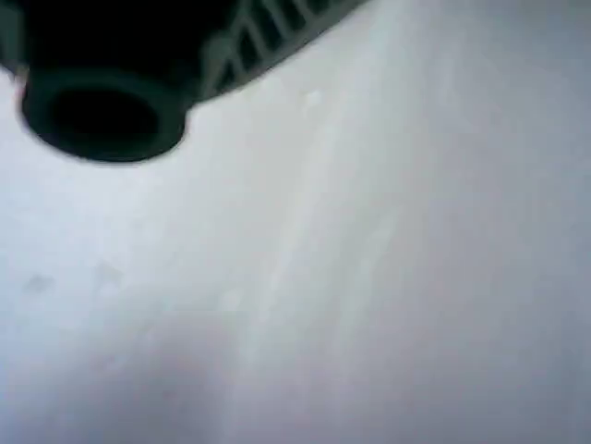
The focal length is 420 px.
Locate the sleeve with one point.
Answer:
(97,115)

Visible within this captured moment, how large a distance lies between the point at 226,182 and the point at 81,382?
134mm

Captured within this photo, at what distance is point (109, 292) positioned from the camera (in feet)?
0.69

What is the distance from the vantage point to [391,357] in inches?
8.71

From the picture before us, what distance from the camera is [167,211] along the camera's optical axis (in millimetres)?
201

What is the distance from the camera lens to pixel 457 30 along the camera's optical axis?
182 millimetres

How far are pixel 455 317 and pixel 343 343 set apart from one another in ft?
0.20

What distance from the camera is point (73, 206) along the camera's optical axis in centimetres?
20.0

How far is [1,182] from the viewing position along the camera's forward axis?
197 mm

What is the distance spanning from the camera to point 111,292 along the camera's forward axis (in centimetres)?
21.1

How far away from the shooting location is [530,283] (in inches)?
8.32

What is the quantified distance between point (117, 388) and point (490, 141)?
227 mm

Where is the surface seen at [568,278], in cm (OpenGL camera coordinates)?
(13.2, -2.8, -21.1)

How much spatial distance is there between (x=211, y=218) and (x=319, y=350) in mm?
89

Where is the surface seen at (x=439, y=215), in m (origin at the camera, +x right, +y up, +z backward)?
(0.065, 0.004, -0.203)
